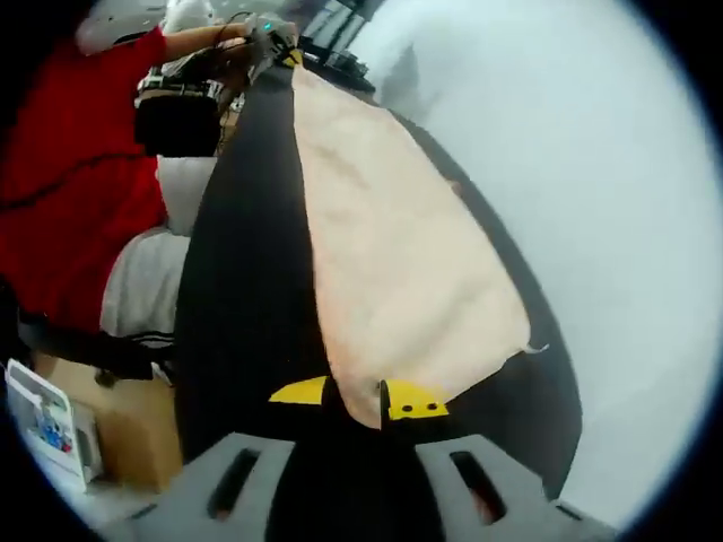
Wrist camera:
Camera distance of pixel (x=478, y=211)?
Somewhere near 20.1 inches.
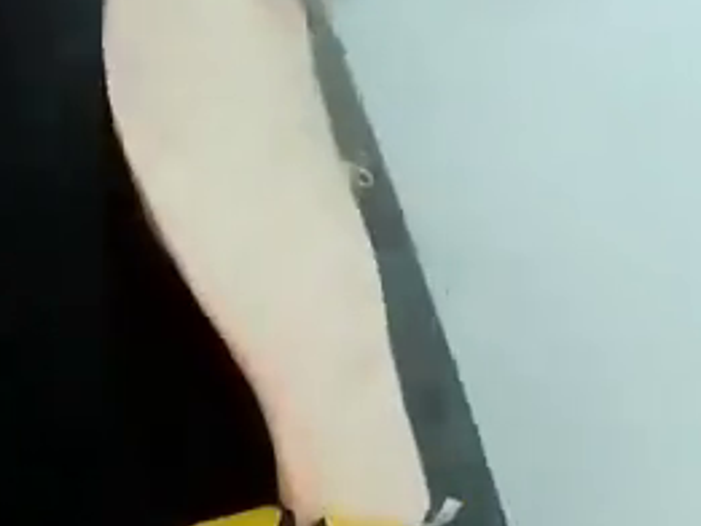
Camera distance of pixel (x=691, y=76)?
Somewhere near 27.9 inches.
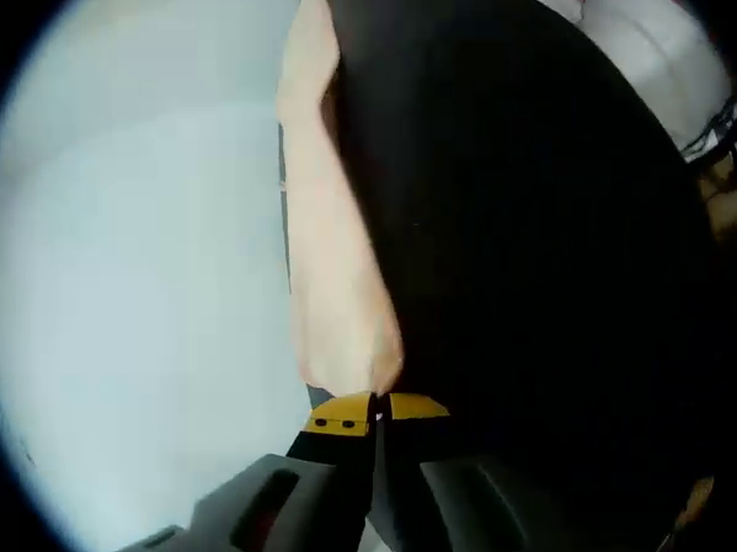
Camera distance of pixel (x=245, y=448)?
Somewhere near 20.1 inches.
